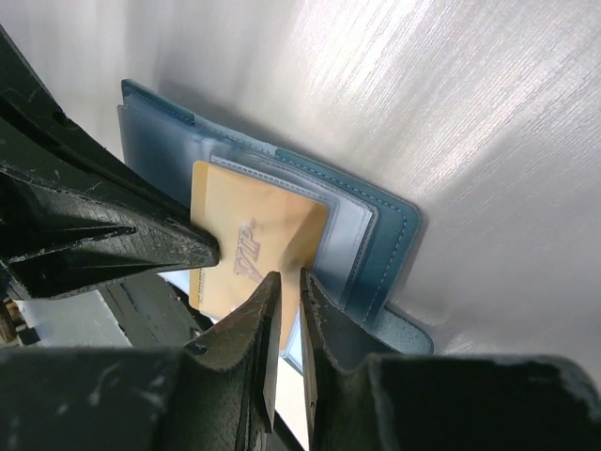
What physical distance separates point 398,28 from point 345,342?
0.085 m

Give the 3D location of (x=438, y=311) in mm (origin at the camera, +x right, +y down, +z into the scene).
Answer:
(45, 27, 120)

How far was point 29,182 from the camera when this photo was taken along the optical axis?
125 millimetres

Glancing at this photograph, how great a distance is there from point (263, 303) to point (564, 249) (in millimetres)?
80

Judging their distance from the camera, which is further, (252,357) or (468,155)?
(468,155)

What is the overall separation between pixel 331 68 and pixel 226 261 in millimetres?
91

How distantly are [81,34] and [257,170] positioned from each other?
0.581ft

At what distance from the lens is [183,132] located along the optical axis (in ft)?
0.502

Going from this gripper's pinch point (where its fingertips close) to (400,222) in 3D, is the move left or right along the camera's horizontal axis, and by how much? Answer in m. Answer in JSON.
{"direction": "right", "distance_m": 0.035}

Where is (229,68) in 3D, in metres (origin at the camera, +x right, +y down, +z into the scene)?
(-0.029, -0.066, 0.150)

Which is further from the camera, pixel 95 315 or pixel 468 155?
pixel 95 315

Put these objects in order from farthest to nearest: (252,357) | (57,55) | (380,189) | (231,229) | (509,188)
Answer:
(57,55) > (231,229) > (380,189) > (509,188) > (252,357)

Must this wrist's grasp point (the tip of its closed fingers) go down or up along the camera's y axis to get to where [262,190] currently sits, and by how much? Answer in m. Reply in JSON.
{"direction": "up", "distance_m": 0.034}

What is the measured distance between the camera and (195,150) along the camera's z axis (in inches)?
6.03

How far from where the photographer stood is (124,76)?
20.6 cm

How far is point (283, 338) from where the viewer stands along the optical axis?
172mm

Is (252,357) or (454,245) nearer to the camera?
(252,357)

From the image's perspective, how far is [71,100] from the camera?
0.265m

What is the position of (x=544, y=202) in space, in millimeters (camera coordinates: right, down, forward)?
(61, -7, 91)

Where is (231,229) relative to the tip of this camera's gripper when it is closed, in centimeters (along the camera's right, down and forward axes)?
(-2.5, -2.0, 0.4)

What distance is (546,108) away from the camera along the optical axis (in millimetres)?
85

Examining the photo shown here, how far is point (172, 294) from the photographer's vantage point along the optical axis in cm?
24.8

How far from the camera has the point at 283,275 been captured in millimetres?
153

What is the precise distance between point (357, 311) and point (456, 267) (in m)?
0.041

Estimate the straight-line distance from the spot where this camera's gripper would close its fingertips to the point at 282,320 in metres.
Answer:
0.027

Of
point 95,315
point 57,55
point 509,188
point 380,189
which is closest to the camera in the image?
point 509,188

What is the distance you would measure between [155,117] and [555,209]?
151mm
